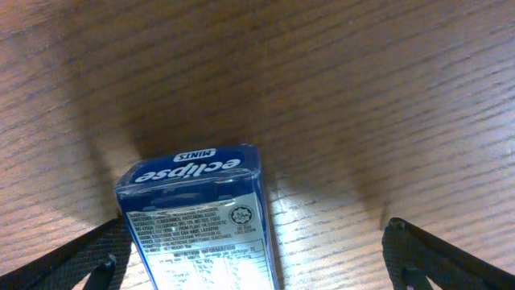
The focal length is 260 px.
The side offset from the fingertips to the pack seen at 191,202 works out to 1.6 cm left.
